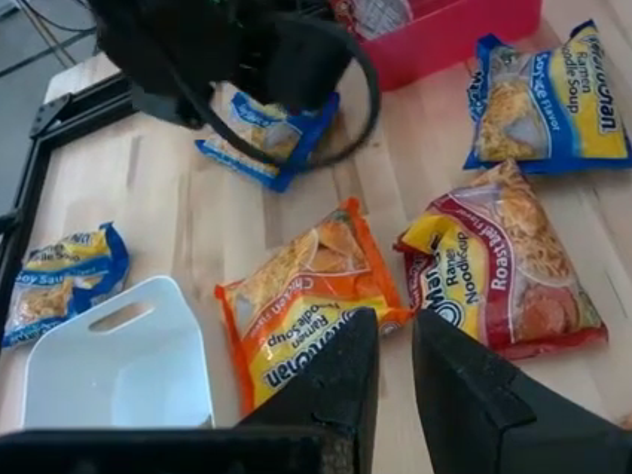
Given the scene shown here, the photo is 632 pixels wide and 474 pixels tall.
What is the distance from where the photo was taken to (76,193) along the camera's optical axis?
0.608m

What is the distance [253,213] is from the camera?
47.1cm

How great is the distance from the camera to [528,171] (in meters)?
0.351

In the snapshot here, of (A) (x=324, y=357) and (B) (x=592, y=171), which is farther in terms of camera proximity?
(B) (x=592, y=171)

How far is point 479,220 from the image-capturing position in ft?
1.126

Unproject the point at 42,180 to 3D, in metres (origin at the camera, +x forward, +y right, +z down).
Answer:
(0.652, -0.355, -0.073)

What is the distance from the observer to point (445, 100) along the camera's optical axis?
0.443m

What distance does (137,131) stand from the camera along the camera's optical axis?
24.51 inches

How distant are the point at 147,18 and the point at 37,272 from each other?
367 millimetres

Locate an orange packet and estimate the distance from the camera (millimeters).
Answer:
(302, 303), 349 millimeters

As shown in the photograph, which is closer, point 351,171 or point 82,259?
point 351,171

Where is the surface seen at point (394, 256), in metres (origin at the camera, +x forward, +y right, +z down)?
(0.383, 0.064, 0.016)

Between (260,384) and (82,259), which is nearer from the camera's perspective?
(260,384)

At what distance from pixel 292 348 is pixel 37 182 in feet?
1.558

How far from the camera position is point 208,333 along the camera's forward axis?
0.357m

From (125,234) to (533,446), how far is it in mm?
535

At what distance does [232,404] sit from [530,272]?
22.3cm

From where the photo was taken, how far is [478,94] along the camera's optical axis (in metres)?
0.401
